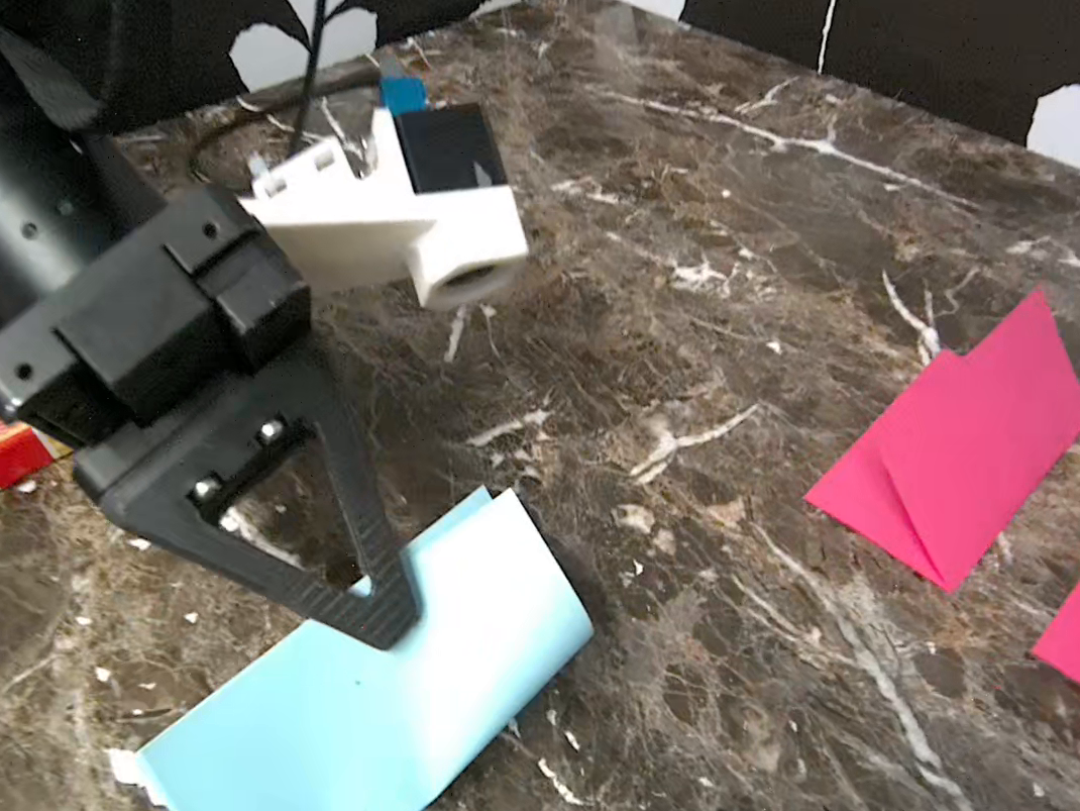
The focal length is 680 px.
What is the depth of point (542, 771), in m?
0.215
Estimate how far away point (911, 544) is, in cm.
25.6
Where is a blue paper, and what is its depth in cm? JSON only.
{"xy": [341, 732], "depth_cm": 18.4}
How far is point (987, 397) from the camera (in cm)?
25.9
